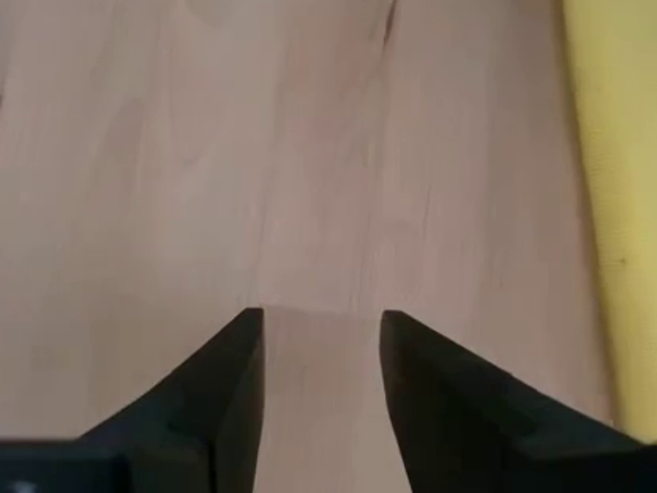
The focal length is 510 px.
Operator: How far do you reckon point (210, 33) is from point (567, 65)?
(A) 10.7 inches
(B) 6.3 inches
(C) 2.1 inches
(D) 3.7 inches
Robot: (B)
Operator: what is distance of point (427, 398) to the camera
(A) 2.1 inches
(B) 3.2 inches
(C) 1.4 inches
Robot: (B)
Operator: Tell me how far into the scene point (327, 152) sits, measured from the camera.
(A) 5.0 inches
(B) 12.4 inches
(C) 7.9 inches
(D) 19.4 inches
Robot: (C)
Operator: Point (210, 33): more than 3 inches from the lens or not?
(A) Yes
(B) No
Robot: (A)
Operator: i need the depth for point (567, 65)
(A) 4.8 inches
(B) 2.4 inches
(C) 9.4 inches
Robot: (C)
